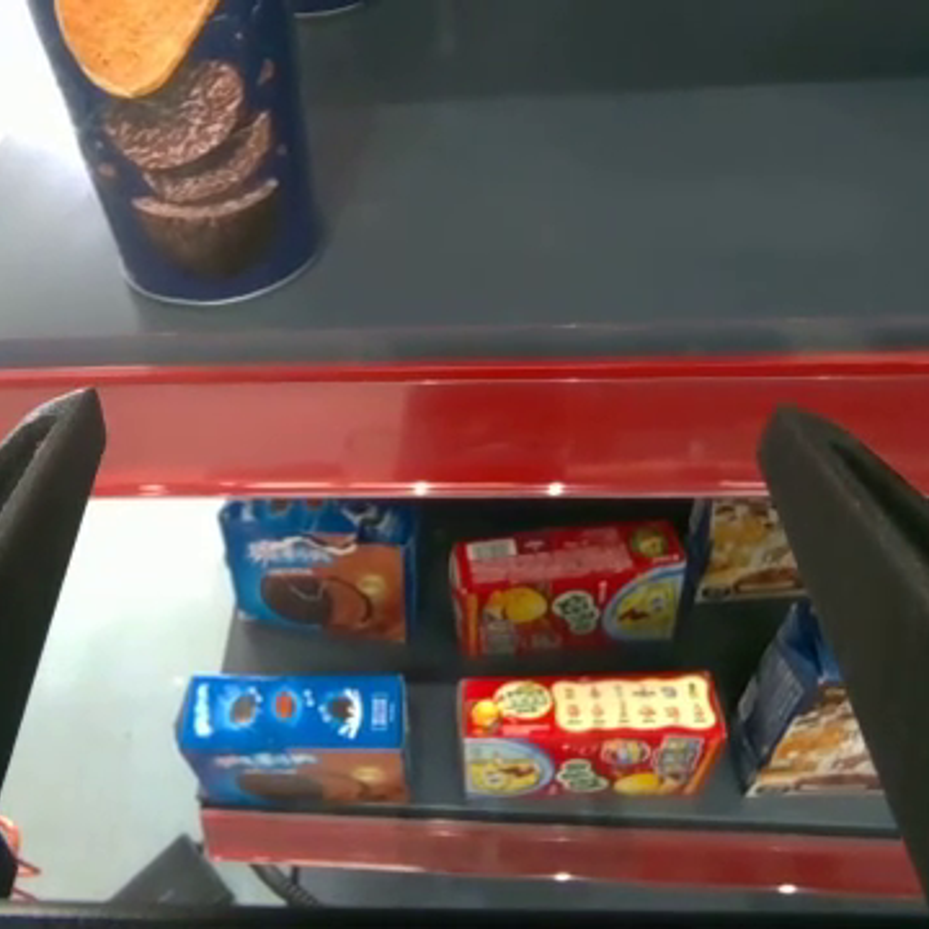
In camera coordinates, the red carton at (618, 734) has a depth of 479mm.
